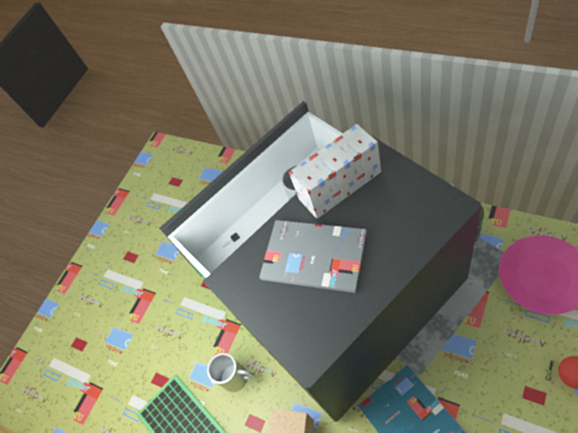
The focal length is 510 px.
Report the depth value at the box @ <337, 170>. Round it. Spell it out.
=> ninety-five centimetres
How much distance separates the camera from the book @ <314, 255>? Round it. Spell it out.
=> ninety-seven centimetres
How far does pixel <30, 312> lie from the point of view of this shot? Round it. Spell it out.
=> two hundred thirty centimetres
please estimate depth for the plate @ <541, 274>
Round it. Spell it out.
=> one hundred twenty-one centimetres
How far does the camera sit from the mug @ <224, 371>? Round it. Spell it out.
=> one hundred twenty-six centimetres
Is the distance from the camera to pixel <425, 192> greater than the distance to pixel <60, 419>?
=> no
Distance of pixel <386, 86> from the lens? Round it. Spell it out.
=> one hundred forty-nine centimetres
